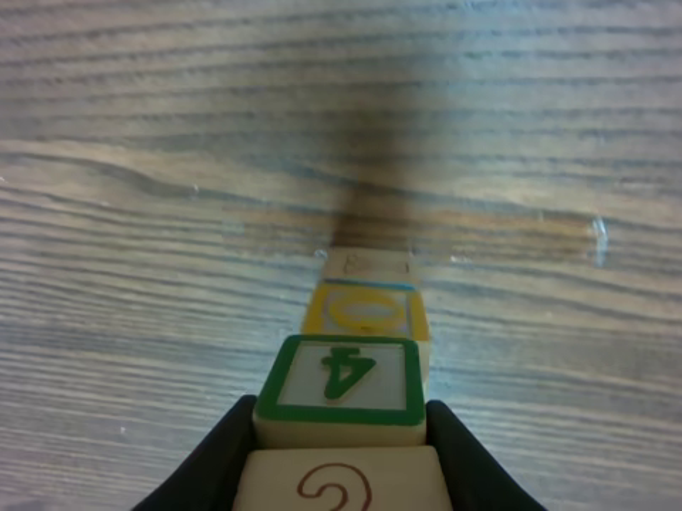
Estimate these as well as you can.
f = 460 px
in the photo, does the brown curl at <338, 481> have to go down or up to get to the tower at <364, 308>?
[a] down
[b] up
[b]
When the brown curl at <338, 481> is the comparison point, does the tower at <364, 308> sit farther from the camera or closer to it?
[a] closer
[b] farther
[b]
